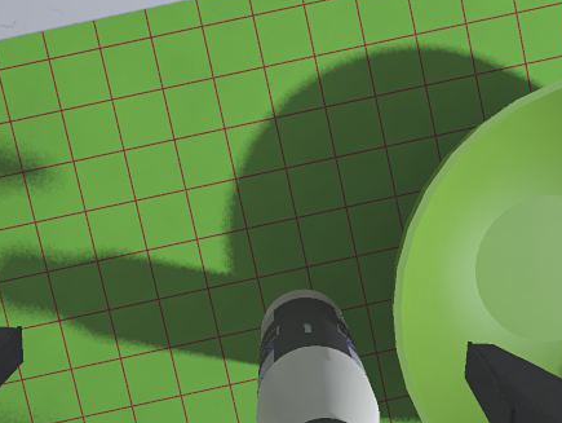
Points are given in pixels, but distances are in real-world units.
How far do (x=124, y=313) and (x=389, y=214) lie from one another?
14.4 cm

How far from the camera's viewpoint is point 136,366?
299 millimetres

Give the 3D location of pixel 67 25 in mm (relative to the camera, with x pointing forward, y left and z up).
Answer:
(278, 106, 92)

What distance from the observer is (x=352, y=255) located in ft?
0.962

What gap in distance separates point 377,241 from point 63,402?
0.181m

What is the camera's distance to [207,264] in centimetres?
29.3

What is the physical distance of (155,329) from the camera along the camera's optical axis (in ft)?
0.973

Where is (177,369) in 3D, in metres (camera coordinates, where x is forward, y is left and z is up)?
(0.299, 0.053, -0.081)

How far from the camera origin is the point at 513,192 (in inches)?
11.20

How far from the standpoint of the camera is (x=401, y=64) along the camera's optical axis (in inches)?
11.07

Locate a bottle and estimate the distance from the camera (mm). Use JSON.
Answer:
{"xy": [314, 393], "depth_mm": 188}

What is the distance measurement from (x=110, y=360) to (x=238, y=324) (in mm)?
68

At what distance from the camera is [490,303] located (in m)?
0.293

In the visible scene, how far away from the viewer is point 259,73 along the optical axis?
0.921ft

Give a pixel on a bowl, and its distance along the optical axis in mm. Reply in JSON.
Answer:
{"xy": [558, 256], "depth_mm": 291}
